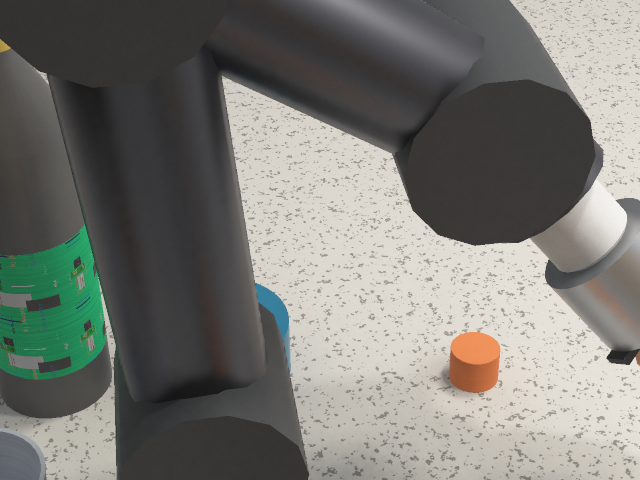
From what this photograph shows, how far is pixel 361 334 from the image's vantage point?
104.0cm

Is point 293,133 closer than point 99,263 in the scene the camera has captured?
No

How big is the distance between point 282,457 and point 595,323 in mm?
216

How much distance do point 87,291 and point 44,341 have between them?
0.05 m

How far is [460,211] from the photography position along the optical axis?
2.374 feet

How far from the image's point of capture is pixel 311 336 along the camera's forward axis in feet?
3.41

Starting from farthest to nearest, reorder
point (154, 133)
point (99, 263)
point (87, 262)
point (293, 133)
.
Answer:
point (293, 133) > point (87, 262) > point (99, 263) > point (154, 133)

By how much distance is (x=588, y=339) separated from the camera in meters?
1.03

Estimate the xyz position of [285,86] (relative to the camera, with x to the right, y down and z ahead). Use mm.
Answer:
(-17, -78, 643)

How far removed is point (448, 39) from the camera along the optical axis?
683 mm

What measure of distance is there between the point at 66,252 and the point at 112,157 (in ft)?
0.96

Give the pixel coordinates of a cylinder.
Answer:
(474, 362)

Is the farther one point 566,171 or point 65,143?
point 566,171

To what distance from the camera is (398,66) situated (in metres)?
0.66

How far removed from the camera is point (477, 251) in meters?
1.13

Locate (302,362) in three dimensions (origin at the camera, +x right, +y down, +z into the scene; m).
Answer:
(-0.014, 0.098, 1.014)

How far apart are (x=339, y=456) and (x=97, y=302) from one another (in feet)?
0.70

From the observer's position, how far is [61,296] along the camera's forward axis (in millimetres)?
907
